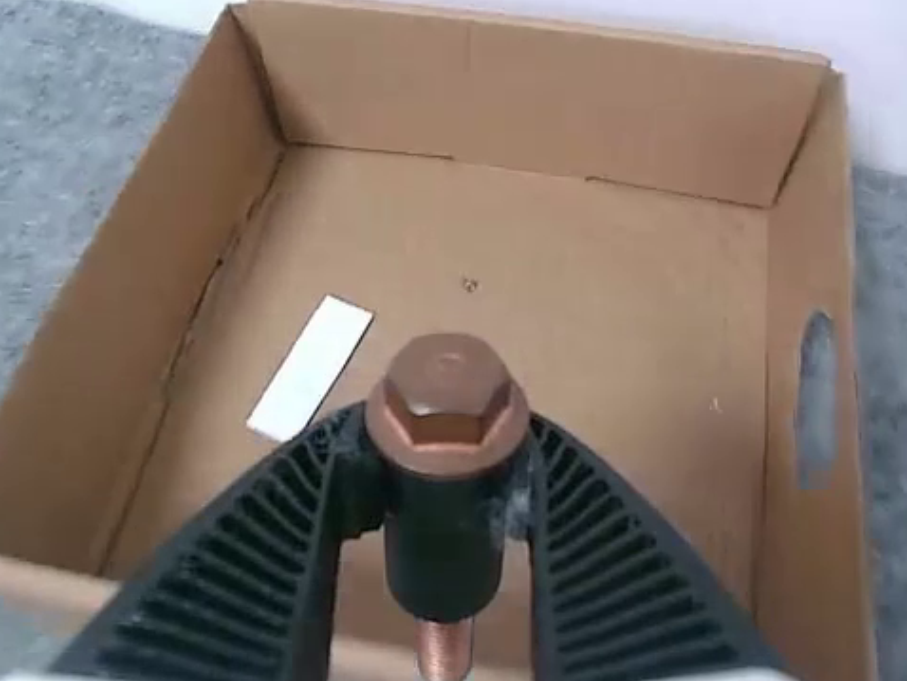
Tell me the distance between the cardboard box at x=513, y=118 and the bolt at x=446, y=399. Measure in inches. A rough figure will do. The vector from the cardboard box to the bolt has a length of 8 in.
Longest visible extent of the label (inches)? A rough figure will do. Based on the photo, the length of the label is estimated at 2 in.
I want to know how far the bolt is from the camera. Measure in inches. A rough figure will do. The camera sees the bolt at a depth of 4 in.
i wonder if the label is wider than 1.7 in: Nope
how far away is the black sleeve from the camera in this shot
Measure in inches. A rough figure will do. Relative to the camera, the black sleeve sits at a depth of 5 in.
